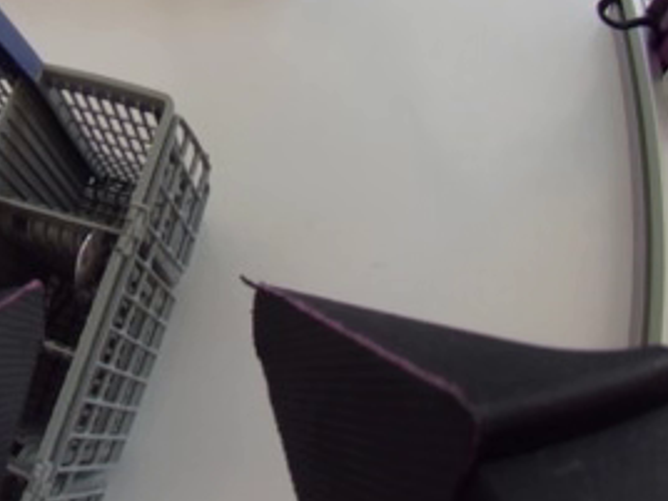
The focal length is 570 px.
the point at x=245, y=424 distance from viewpoint ... 29.3 centimeters
the point at x=240, y=255 camera distance ... 32.0 centimeters
the tabletop at x=444, y=68 distance from lens ... 37.2 centimeters
est. distance the point at x=362, y=275 to the tabletop at x=444, y=68 ... 15.6 centimeters
